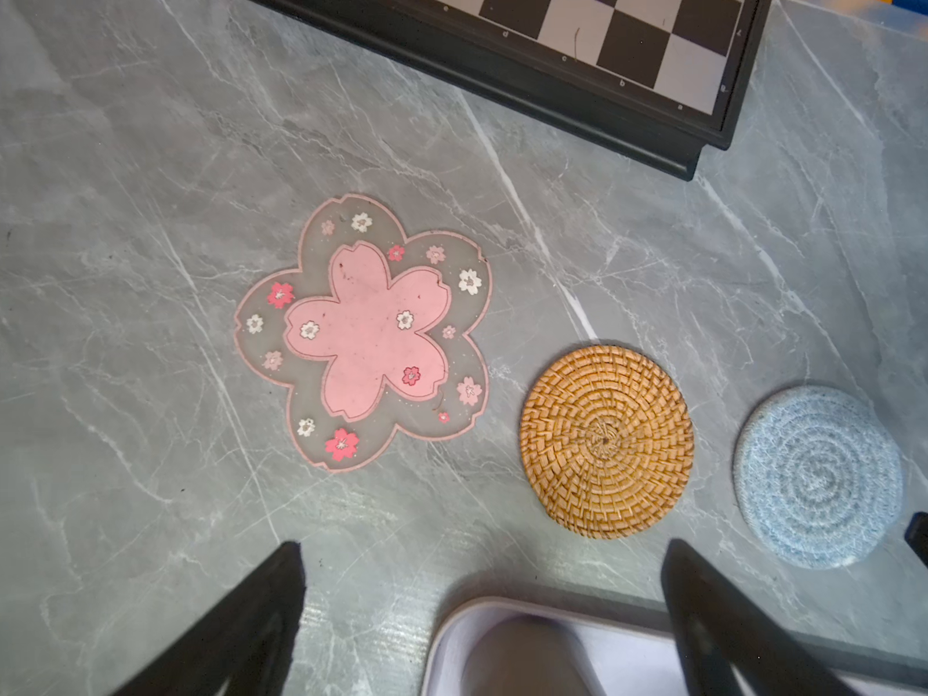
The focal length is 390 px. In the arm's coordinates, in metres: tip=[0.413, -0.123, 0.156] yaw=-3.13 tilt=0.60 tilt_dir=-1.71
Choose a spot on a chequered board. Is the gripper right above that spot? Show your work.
Chequered board: at (655, 42)
Spot straight below the gripper: (463, 461)
Error right in the picture: about 0.108 m
Error up in the picture: about 0.227 m
Picture right, in the arm's axes = (cos(yaw), sin(yaw)) = (cos(-3.13), sin(-3.13)) = (-1.000, -0.012)
Picture up, in the arm's axes = (-sin(yaw), cos(yaw)) = (0.012, -1.000)
Move = error right * picture right + error up * picture up = 0.108 * (-1.000, -0.012) + 0.227 * (0.012, -1.000) = (-0.105, -0.228) m
New position = tip + move = (0.413, -0.123) + (-0.105, -0.228) = (0.308, -0.351) m
Distance to move = sqrt((-0.105)^2 + (-0.228)^2) = 0.251 m
Lined up (within 0.02 m)? 0.251 >= 0.02, so no
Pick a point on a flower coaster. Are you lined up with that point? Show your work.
Flower coaster: at (353, 327)
Spot straight below the gripper: (463, 461)
Error right in the picture: about -0.067 m
Error up in the picture: about 0.075 m
Picture right, in the arm's axes = (cos(yaw), sin(yaw)) = (cos(-3.13), sin(-3.13)) = (-1.000, -0.012)
Picture up, in the arm's axes = (-sin(yaw), cos(yaw)) = (0.012, -1.000)
Move = error right * picture right + error up * picture up = -0.067 * (-1.000, -0.012) + 0.075 * (0.012, -1.000) = (0.068, -0.074) m
New position = tip + move = (0.413, -0.123) + (0.068, -0.074) = (0.481, -0.197) m
Distance to move = sqrt(0.068^2 + (-0.074)^2) = 0.100 m
Lined up (within 0.02 m)? 0.100 >= 0.02, so no
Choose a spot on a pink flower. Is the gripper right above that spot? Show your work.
Pink flower: at (341, 445)
Spot straight below the gripper: (463, 461)
Error right in the picture: about -0.072 m
Error up in the picture: about 0.010 m
Picture right, in the arm's axes = (cos(yaw), sin(yaw)) = (cos(-3.13), sin(-3.13)) = (-1.000, -0.012)
Picture up, in the arm's axes = (-sin(yaw), cos(yaw)) = (0.012, -1.000)
Move = error right * picture right + error up * picture up = -0.072 * (-1.000, -0.012) + 0.010 * (0.012, -1.000) = (0.072, -0.009) m
New position = tip + move = (0.413, -0.123) + (0.072, -0.009) = (0.485, -0.132) m
Distance to move = sqrt(0.072^2 + (-0.009)^2) = 0.073 m
Lined up (within 0.02 m)? 0.073 >= 0.02, so no
